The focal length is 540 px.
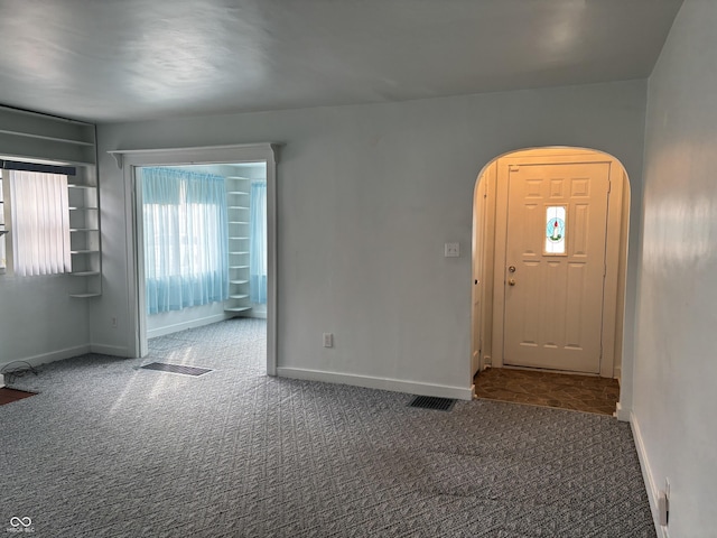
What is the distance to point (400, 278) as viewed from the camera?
14.8 feet

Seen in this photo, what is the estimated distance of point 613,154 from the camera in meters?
3.84

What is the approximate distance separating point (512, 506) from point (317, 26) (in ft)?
8.53

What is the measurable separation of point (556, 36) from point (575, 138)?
1.21m

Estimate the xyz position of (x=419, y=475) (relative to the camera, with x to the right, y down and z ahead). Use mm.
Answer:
(344, 1163, 3057)

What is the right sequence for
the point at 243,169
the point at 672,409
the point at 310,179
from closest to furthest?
the point at 672,409 → the point at 310,179 → the point at 243,169

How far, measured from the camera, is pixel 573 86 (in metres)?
3.89

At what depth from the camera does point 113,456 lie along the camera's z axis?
329cm

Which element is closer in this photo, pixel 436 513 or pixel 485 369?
pixel 436 513

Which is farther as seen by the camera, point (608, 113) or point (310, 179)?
point (310, 179)

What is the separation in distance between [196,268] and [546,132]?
5032mm

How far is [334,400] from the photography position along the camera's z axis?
14.2ft

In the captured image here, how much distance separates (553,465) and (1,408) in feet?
13.0

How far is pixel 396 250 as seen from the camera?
14.8 feet

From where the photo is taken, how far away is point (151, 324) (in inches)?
267

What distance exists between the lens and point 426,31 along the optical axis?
9.19 feet

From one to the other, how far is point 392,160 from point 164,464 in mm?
2790

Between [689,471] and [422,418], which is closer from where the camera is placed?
[689,471]

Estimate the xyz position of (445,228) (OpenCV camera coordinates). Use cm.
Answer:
(70, -33, 435)

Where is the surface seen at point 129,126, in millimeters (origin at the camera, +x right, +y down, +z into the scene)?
(-2302, -1435, 5457)

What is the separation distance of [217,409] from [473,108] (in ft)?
9.92

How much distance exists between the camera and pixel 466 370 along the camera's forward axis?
4363mm

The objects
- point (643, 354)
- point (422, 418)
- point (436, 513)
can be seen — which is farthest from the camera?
point (422, 418)
